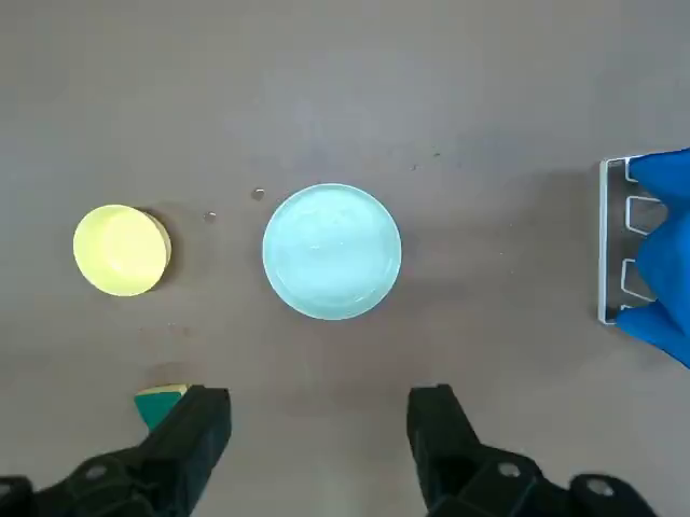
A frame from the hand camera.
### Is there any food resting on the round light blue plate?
No, the plate is empty.

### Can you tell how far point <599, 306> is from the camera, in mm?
581 mm.

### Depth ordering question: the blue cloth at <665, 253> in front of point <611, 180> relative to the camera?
Yes.

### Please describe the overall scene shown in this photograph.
The photograph looks down on a greyish surface holding a round light blue plate, a yellow cup or bowl, and a green and yellow sponge. At the right edge, a blue cloth lies over a metal rack. Two black gripper parts extend into view from the bottom, and a few droplets and specks are visible on the surface.

